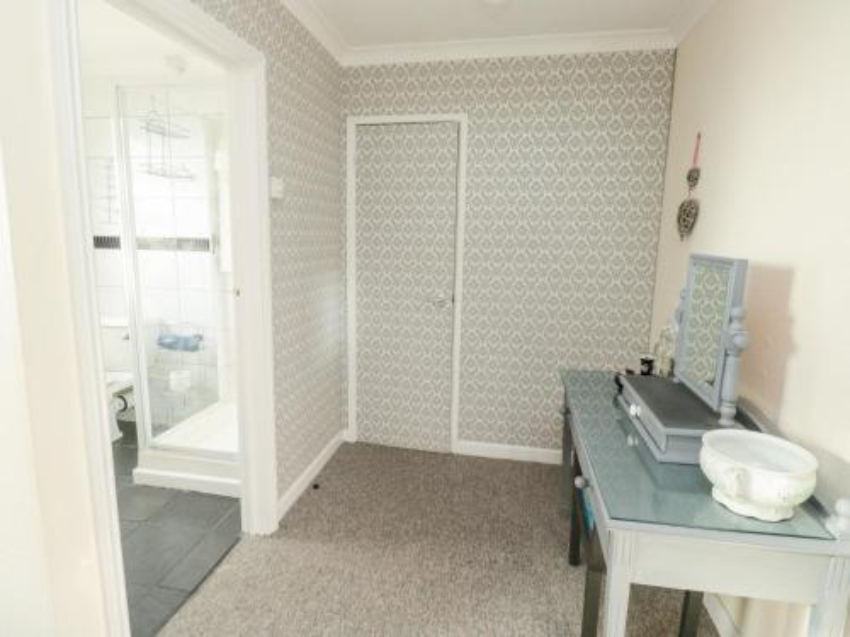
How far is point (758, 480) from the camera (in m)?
1.12
